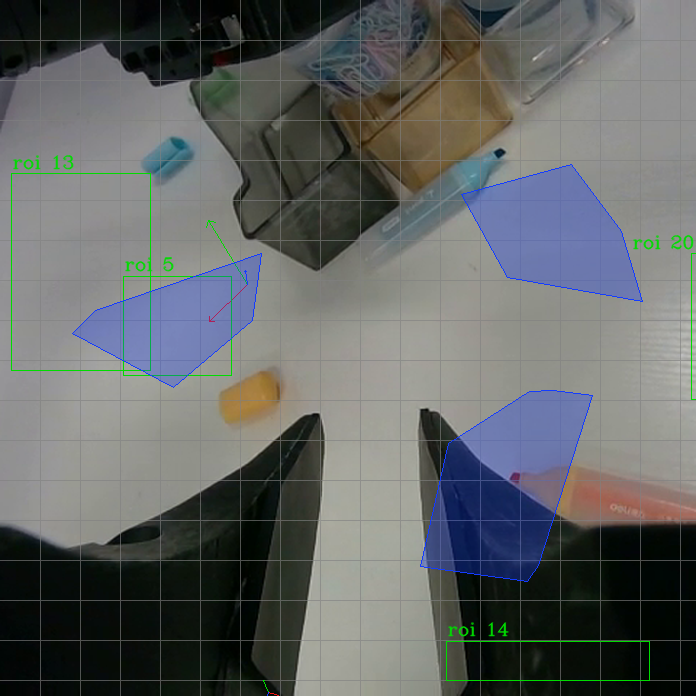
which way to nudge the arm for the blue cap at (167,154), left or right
left
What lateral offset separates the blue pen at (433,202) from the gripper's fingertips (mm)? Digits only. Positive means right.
32
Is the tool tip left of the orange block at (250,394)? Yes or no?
no
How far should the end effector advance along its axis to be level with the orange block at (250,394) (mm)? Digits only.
129
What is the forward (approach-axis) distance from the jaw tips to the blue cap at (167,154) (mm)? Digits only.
352
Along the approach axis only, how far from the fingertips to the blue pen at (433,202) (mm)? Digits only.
198
